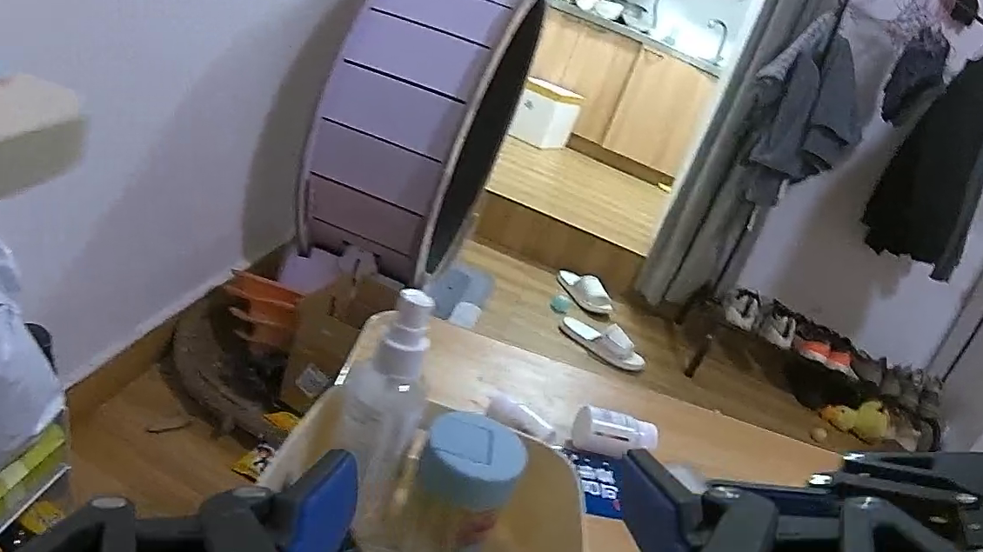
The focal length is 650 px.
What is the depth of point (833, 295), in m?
2.107
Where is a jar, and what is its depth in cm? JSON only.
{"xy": [470, 465], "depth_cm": 28.3}
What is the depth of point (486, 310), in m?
1.846
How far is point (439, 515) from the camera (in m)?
0.293
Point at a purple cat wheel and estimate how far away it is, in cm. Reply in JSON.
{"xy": [426, 81], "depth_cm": 109.0}
